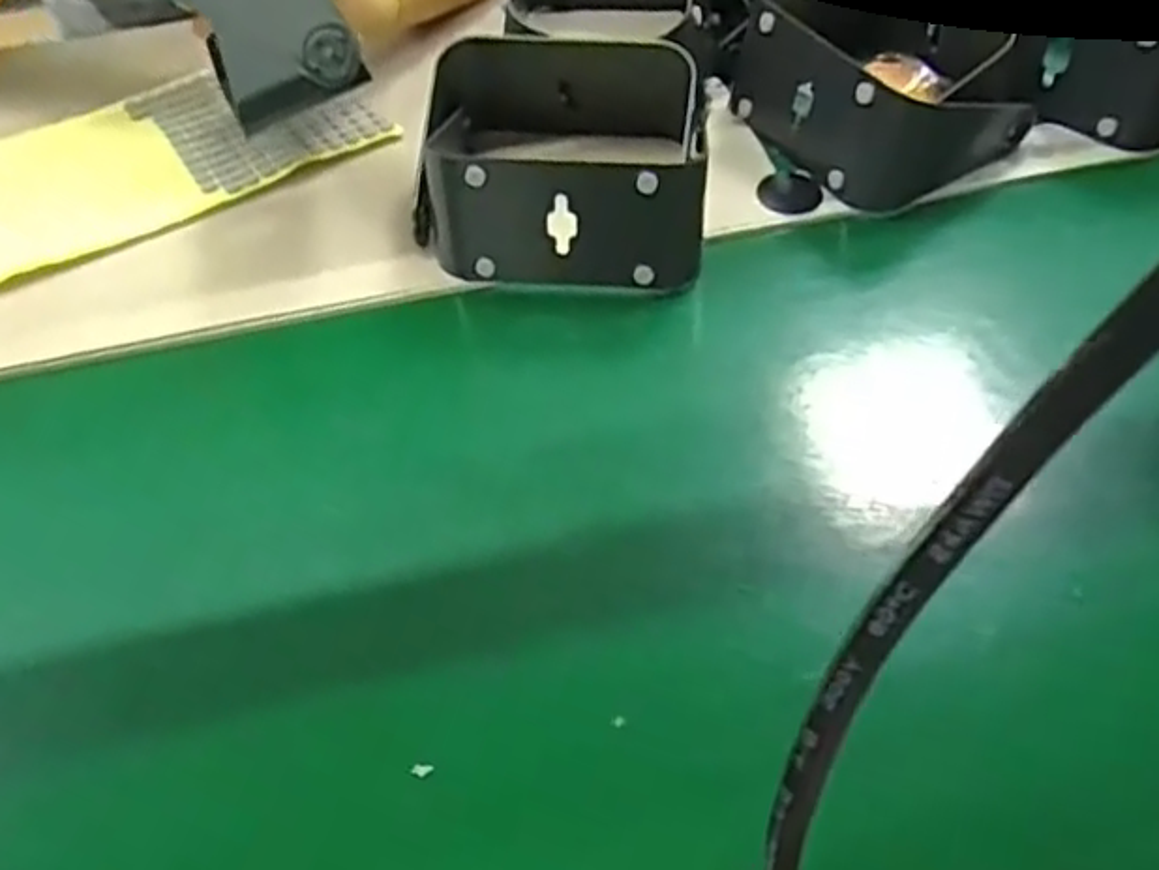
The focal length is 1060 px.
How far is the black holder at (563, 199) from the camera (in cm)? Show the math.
Endpoints: (419, 163), (708, 163)
Actual size ≈ 16.4 cm
Size in the image = 708 − 419 = 289 px
Depth = focal length × actual size ÷ size in the image = 1060 × 16.4 ÷ 289 = 60.2 cm
